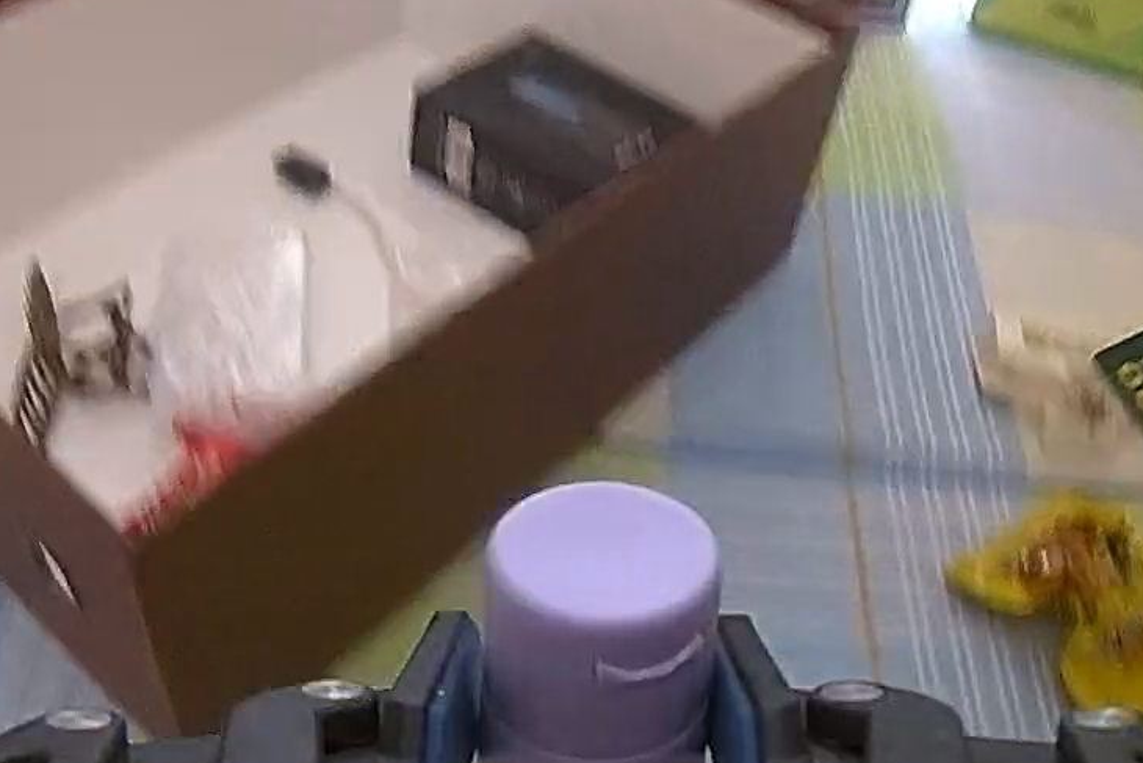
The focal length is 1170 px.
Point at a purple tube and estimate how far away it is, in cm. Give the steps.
Position in the image: (600, 577)
Endpoints: (484, 714), (703, 729)
Size in pixels = √((703 − 484)² + (729 − 714)²) = 220 px
Physical size ≈ 2.5 cm
Distance from the camera = focal length × physical size ÷ size in pixels = 1170 × 2.5 ÷ 220 = 13.3 cm
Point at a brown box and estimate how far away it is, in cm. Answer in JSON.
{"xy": [104, 118], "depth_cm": 45.4}
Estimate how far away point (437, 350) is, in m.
0.28
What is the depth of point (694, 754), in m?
0.13
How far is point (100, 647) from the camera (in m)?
0.28
